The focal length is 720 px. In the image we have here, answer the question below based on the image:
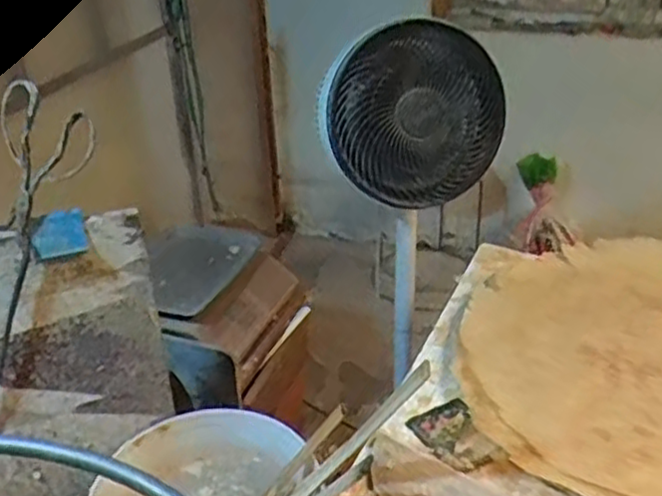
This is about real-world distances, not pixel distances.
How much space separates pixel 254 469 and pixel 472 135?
619 millimetres

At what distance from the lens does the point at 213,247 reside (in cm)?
169.0

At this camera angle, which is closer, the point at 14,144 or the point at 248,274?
the point at 14,144

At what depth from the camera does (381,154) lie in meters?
1.13

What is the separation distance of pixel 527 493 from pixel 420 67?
630 mm

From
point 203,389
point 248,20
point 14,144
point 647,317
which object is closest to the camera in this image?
point 14,144

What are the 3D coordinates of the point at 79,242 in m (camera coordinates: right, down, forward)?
(-0.318, -0.007, 0.908)

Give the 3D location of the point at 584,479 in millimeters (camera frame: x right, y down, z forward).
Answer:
(301, 275, 855)

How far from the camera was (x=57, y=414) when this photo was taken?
1003mm

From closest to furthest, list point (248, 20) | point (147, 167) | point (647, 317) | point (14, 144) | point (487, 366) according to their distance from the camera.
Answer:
point (14, 144) < point (487, 366) < point (647, 317) < point (147, 167) < point (248, 20)

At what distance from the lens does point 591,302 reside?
118.6 centimetres

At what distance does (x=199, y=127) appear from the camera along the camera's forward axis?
6.386 feet

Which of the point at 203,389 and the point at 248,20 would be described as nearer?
the point at 203,389

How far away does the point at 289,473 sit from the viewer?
96.7 centimetres

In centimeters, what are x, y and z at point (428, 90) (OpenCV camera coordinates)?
(15.3, -24.9, 113.2)

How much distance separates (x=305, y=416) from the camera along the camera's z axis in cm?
189.2

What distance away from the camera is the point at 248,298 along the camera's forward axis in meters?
1.52

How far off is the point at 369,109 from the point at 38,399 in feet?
2.10

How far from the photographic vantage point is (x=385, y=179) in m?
1.13

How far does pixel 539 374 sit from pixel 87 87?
1.27 meters

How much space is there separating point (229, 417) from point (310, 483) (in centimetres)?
16.5

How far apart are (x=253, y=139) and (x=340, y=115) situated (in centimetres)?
167.9

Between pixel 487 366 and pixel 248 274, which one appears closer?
pixel 487 366
